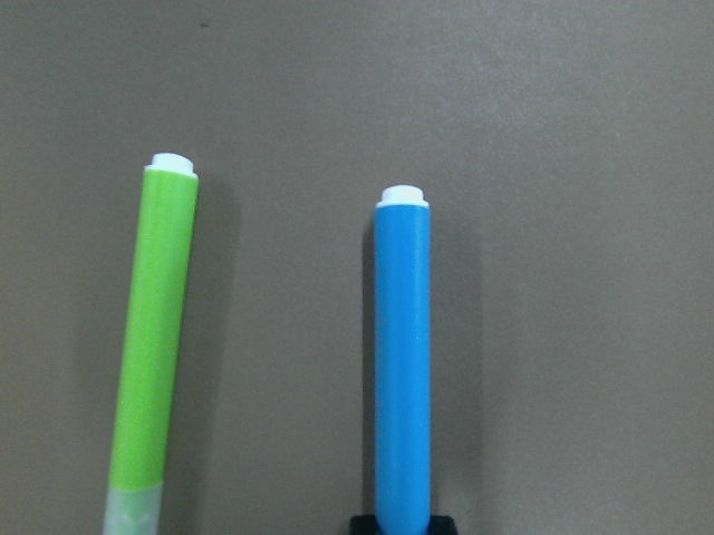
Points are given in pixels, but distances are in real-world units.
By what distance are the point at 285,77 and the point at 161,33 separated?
4.2 centimetres

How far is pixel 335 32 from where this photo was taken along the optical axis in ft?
0.53

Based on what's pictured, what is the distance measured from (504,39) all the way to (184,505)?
175mm

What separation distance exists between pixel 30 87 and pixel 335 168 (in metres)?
0.10

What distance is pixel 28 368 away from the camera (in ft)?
0.52

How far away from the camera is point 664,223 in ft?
0.52

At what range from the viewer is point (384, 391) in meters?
0.14

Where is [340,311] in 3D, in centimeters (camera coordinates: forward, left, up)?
(15.8, 0.5, -1.4)

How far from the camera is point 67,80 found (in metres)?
0.16

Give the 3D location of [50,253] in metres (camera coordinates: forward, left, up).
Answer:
(0.160, 0.096, 0.004)

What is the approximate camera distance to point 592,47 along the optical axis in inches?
6.29

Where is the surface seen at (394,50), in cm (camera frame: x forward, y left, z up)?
(16.1, -1.2, 6.7)

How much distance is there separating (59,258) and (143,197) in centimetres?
3.7

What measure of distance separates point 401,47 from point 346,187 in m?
0.05

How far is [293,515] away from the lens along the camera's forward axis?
156 mm

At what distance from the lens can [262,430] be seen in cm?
15.7

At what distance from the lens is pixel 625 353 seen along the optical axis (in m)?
0.16

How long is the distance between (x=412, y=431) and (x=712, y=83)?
14.1 centimetres
